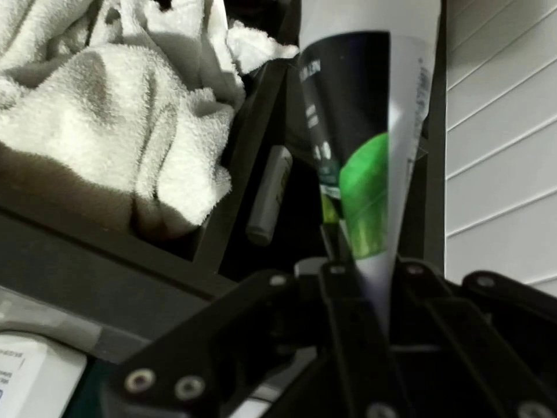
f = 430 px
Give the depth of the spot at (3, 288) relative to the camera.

22.6cm

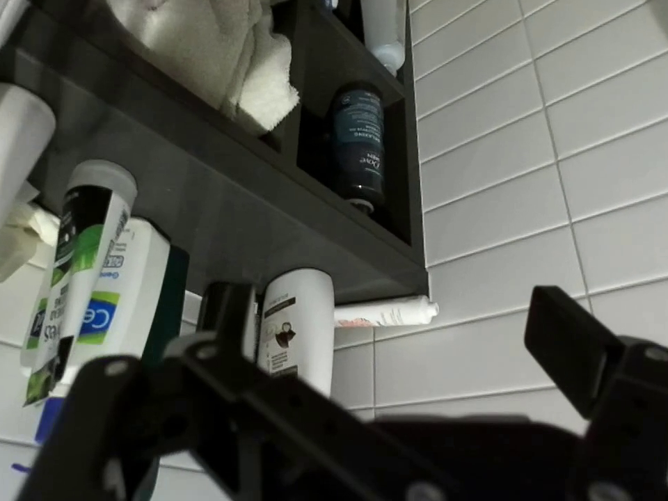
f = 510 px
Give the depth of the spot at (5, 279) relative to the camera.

41.6cm

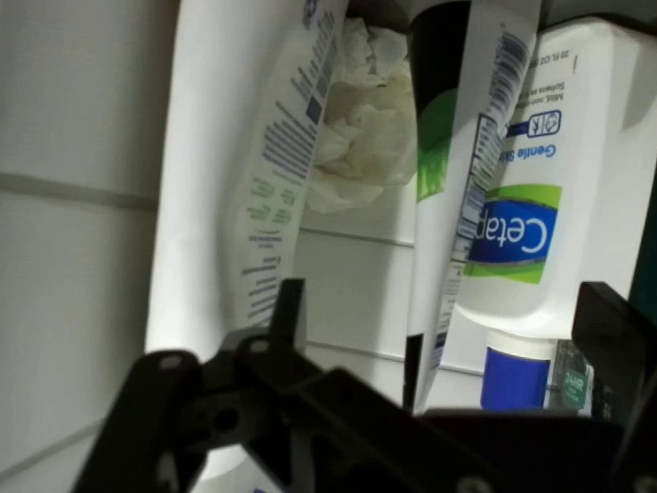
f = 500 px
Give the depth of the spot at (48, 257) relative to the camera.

13.4cm

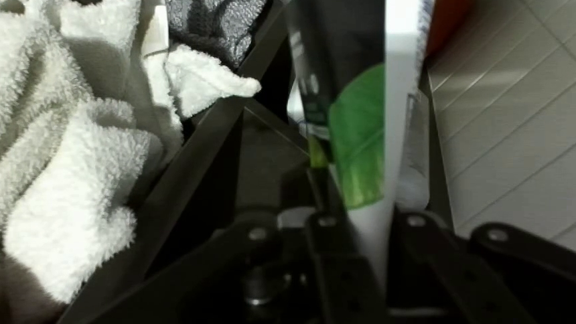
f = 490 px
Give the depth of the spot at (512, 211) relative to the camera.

40.4cm

